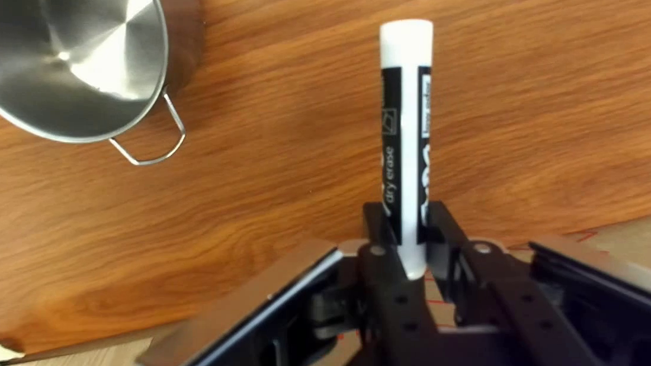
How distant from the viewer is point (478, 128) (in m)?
0.26

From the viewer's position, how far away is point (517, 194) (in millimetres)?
275

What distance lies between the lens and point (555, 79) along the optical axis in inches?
9.71

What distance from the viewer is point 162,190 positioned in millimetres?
282

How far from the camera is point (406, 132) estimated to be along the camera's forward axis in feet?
0.49

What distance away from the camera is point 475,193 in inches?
10.86

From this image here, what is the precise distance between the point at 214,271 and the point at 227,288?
0.02 m

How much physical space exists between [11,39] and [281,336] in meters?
0.22

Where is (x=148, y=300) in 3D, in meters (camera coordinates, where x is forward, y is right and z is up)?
(0.317, -0.128, -0.085)

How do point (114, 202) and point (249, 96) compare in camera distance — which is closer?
point (249, 96)

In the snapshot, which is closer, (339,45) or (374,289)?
(374,289)

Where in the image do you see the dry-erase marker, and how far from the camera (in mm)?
(407, 143), 149 mm

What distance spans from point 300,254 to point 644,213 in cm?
26.4

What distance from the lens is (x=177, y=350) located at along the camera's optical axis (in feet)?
0.29

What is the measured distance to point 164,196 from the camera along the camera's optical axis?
284mm

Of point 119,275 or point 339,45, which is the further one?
point 119,275

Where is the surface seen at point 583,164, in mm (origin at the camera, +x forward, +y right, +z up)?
(266, 160, 11)

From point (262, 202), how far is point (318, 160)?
0.152ft
